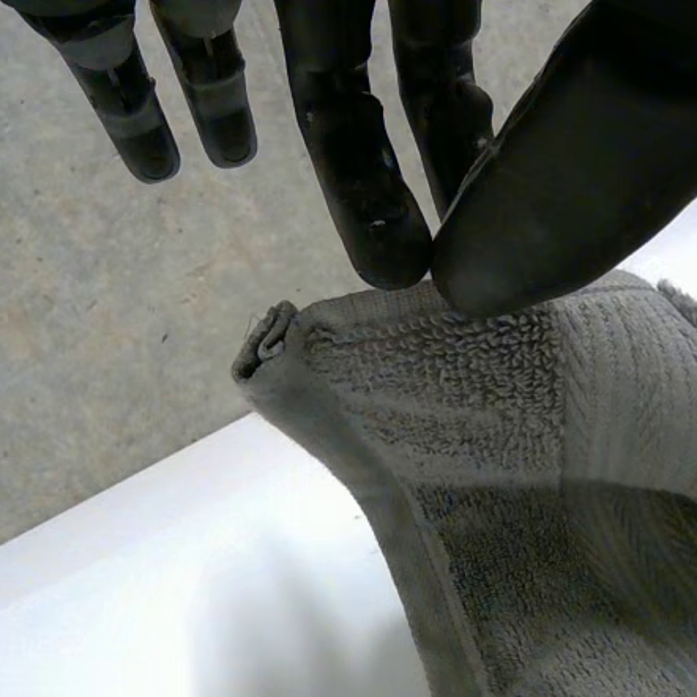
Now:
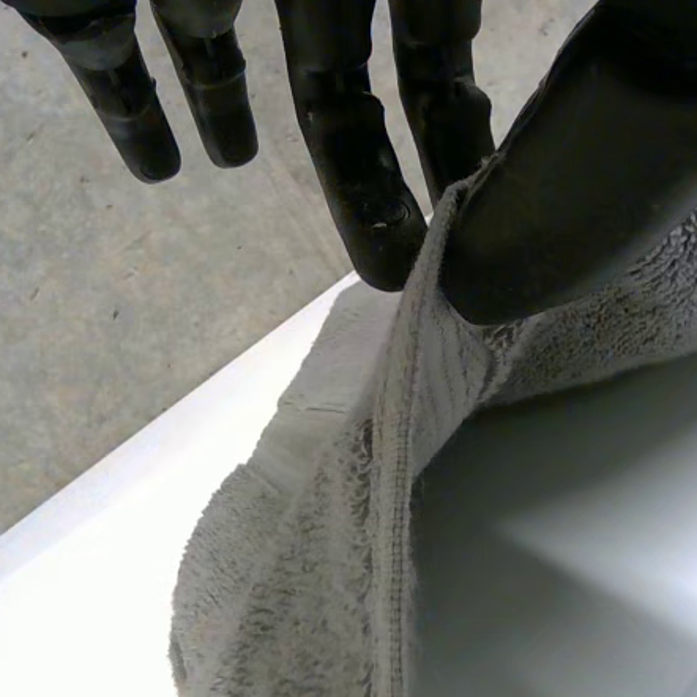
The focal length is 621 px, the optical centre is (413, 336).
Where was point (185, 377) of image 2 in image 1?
[220, 411]
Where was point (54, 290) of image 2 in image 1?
[110, 305]
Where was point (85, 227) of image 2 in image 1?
[153, 248]
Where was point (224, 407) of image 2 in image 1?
[254, 457]
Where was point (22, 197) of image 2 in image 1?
[99, 210]
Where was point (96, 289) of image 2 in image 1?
[152, 310]
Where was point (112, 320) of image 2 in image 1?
[161, 343]
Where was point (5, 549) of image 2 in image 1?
[11, 560]
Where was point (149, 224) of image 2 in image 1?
[214, 254]
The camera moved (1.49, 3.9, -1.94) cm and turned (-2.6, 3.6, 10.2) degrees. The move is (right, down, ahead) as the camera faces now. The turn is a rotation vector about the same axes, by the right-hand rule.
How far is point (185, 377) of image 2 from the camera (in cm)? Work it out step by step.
Same point in image 1: (220, 411)
Lens distortion: small
Corrected for the turn = (220, 411) rotated by (2.6, -3.6, -10.2) degrees = (192, 421)
Disparity in y = 421 - 377 = 44 px
Pixels from centre = 421 - 336 = 85 px
Depth = (focal length * move down - pixels from centre * move ahead) / disparity = (621 * 3.9 - 85 * (-1.94)) / 44 = (2421.9 - (-164.9)) / 44 = 2586.8 / 44 = 58.8 cm
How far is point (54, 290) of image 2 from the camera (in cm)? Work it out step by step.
Same point in image 1: (110, 305)
Lens distortion: small
Corrected for the turn = (110, 305) rotated by (2.6, -3.6, -10.2) degrees = (57, 335)
Disparity in y = 335 - 290 = 45 px
Pixels from centre = 335 - 336 = -1 px
Depth = (focal length * move down - pixels from centre * move ahead) / disparity = (621 * 3.9 - (-1) * (-1.94)) / 45 = (2421.9 - 1.94) / 45 = 2419.96 / 45 = 53.8 cm
